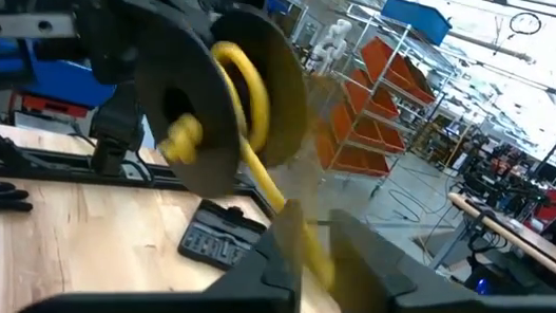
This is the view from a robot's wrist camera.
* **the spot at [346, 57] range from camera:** 3.46 metres
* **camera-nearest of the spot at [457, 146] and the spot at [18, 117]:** The spot at [18, 117]
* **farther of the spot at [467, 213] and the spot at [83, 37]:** The spot at [467, 213]
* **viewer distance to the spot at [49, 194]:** 0.57 metres
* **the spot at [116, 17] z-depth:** 0.18 metres
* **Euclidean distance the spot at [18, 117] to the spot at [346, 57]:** 2.75 metres
